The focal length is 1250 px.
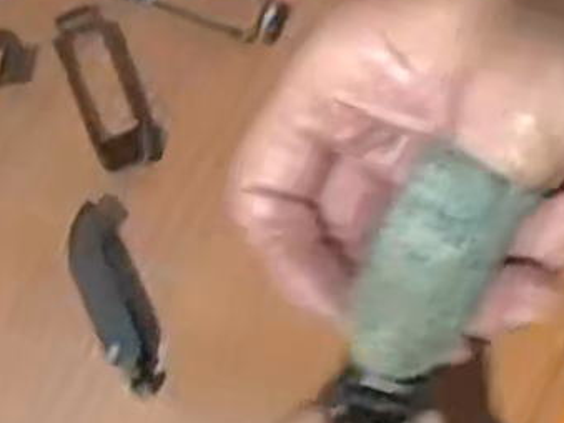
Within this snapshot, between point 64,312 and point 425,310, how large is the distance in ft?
0.47

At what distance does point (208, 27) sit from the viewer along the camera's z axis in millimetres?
378

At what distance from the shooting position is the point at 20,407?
35.7 centimetres

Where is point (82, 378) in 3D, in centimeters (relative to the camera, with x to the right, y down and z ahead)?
(-5.7, 4.8, 35.8)

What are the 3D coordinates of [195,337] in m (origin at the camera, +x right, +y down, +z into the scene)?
(-0.025, 0.036, 0.355)

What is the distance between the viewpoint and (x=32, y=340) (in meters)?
0.36

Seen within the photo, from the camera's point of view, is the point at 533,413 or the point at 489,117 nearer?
the point at 489,117

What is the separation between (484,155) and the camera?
252 mm

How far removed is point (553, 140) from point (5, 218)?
0.18m

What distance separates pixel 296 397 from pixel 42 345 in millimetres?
76

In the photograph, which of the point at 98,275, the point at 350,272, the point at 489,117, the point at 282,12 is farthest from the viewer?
the point at 282,12

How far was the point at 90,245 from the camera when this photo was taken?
34.8cm

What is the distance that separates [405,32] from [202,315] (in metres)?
0.12

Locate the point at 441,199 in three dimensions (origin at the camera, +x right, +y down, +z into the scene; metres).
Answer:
(0.032, -0.003, 0.253)

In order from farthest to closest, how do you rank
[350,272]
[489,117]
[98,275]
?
[98,275]
[350,272]
[489,117]

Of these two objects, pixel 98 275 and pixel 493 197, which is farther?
pixel 98 275

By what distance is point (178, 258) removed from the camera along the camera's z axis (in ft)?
1.19

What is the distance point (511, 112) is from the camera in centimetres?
24.9

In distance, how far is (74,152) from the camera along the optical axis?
367 mm

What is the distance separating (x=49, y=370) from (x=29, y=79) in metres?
0.09

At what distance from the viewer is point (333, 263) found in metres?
0.28

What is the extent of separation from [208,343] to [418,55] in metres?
0.12
